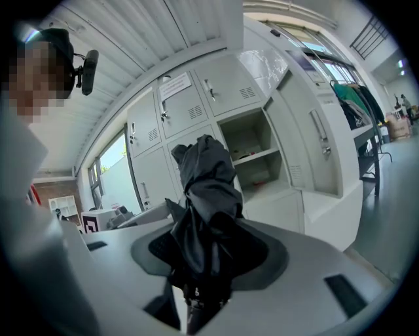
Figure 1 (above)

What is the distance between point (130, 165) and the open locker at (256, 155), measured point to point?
About 180.5 cm, straight-line.
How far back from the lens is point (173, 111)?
About 50.6 cm from the camera.
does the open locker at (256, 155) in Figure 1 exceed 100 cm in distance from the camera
no
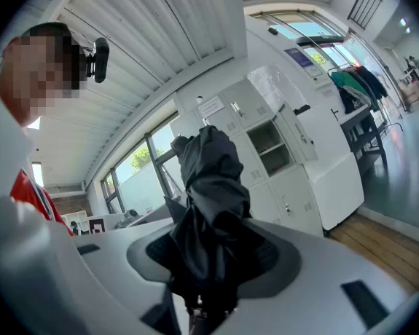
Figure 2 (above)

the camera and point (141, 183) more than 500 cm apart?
no
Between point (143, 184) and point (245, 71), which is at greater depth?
Point (143, 184), it's more distant.
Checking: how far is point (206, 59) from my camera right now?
131.0 cm, roughly.
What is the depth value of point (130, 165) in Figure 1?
Looks like 138.5 cm.
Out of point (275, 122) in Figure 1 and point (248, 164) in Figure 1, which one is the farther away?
Point (248, 164) in Figure 1 is further.
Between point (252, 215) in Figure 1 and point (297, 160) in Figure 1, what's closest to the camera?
Point (297, 160) in Figure 1 is in front.
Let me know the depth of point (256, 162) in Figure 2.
Roughly 82.0 cm.
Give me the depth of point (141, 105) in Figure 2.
Roughly 164.6 cm.
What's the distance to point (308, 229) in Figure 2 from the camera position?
Estimated at 68.1 cm.
